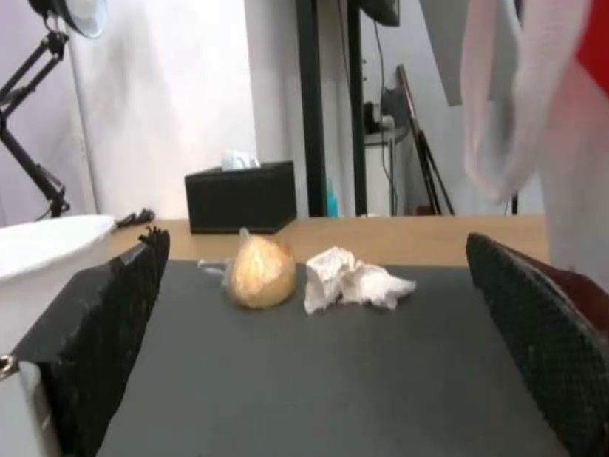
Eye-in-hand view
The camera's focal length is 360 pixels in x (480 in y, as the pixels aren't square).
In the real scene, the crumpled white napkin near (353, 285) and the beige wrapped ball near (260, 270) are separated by 0.106 metres, point to point.
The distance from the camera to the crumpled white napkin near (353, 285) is 0.400 metres.
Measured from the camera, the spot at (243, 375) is 0.309 metres away.
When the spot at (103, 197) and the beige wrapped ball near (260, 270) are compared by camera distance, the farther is the spot at (103, 197).
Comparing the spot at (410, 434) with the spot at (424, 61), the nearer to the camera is the spot at (410, 434).
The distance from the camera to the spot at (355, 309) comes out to 0.393 metres.
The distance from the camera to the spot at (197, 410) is 0.275 metres.
